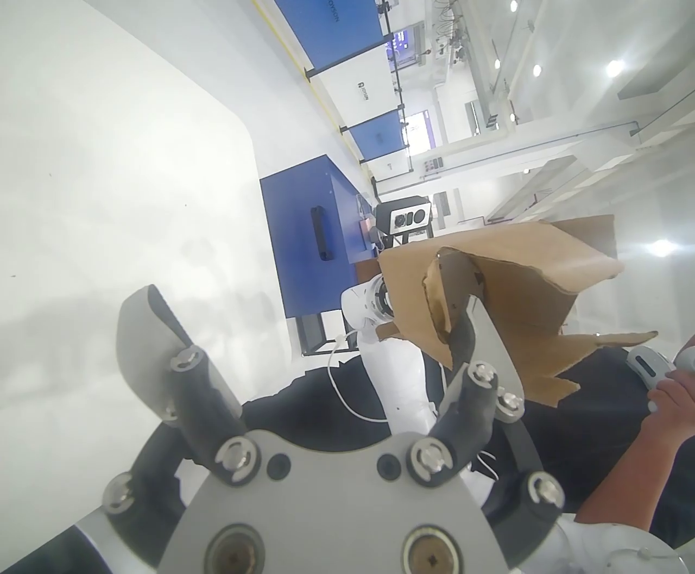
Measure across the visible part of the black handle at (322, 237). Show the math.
Real span ≈ 14.1 cm
Endpoints: (316, 206), (327, 260)
Apparent span = √((327 - 316)² + (260 - 206)²) = 55 px
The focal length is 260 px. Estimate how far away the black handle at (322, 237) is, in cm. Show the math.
Depth = focal length · real span / apparent span = 260 · 14.1 / 55 = 66.7 cm
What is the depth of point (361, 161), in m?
5.509
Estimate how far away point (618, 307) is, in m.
4.354
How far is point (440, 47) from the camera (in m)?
4.868
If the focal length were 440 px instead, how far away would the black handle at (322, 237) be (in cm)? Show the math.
Depth = focal length · real span / apparent span = 440 · 14.1 / 55 = 112.8 cm
